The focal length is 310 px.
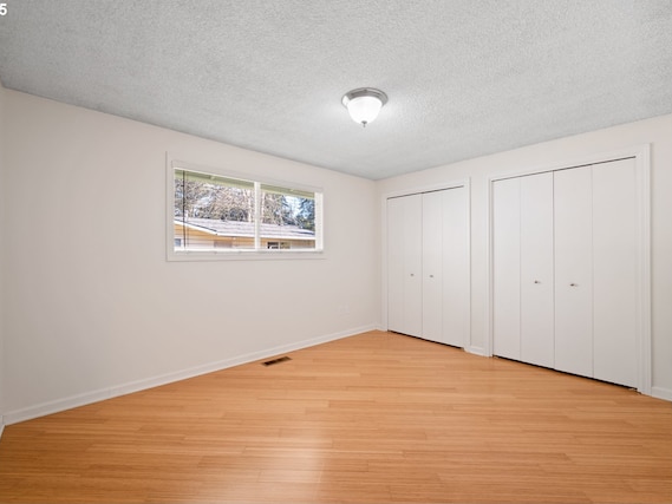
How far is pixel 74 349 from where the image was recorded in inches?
96.5

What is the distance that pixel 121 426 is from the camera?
218cm

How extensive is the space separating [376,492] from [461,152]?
3478mm

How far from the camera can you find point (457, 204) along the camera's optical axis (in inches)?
162

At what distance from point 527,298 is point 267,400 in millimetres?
2984

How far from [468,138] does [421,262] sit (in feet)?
6.14

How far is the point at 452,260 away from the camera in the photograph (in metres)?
4.19

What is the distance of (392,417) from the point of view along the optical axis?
7.72ft

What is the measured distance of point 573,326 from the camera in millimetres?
3211

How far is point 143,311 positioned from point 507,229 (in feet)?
13.0

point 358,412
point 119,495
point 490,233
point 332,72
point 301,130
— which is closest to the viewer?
point 119,495

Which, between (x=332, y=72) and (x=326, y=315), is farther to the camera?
(x=326, y=315)

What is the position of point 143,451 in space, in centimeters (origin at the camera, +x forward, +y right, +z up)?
(191, -120, -124)

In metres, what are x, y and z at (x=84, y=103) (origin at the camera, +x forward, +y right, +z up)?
(2.44, -2.01, 1.19)

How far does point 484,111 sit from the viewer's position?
2651 mm

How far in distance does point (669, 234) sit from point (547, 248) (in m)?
0.89

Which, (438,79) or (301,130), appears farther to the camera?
(301,130)

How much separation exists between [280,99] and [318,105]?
31 centimetres

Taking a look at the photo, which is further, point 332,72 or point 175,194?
point 175,194

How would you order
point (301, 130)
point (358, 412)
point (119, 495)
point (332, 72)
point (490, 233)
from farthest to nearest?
point (490, 233) > point (301, 130) > point (358, 412) > point (332, 72) > point (119, 495)

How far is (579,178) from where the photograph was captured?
10.4 ft

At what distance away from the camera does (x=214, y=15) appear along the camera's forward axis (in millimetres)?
1575

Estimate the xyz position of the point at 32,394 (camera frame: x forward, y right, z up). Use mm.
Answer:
(2283, -2273, -1069)
